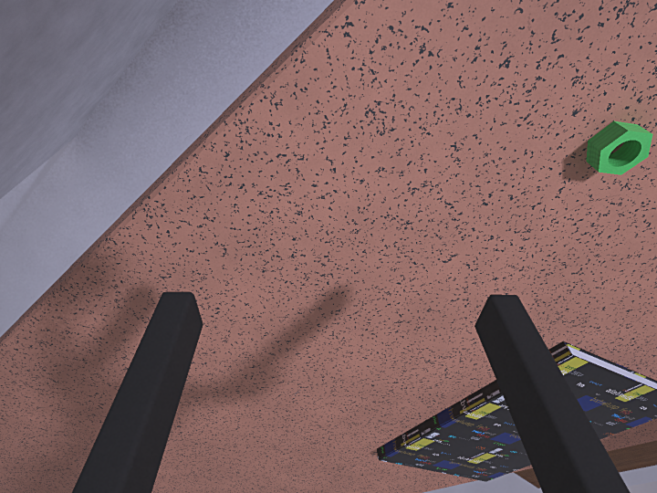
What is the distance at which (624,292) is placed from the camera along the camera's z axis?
0.227 m

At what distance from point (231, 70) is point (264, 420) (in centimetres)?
87.4

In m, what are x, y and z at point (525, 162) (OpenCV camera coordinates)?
(0.091, -0.039, 0.165)

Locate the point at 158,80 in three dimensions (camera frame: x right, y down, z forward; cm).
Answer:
(-45.0, -43.8, 94.1)

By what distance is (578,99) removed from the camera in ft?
0.481

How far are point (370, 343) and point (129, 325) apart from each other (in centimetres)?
17.0

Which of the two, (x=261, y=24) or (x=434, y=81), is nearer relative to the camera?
(x=434, y=81)

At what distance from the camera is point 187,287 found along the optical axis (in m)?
0.220

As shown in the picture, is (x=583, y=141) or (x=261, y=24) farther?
(x=261, y=24)

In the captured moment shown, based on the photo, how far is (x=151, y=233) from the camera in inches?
7.53

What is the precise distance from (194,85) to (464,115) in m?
0.975

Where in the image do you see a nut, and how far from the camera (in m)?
(623,153), 0.159 m

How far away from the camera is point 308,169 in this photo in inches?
6.57

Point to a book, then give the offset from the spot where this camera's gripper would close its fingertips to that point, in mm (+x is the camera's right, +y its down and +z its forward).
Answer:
(492,434), offset (155, 161, 219)

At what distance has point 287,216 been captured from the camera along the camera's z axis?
185mm

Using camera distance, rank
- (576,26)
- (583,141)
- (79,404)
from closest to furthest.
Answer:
(576,26)
(583,141)
(79,404)

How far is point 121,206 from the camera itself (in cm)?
120.7

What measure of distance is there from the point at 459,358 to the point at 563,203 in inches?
5.77

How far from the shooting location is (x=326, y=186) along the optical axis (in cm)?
17.3
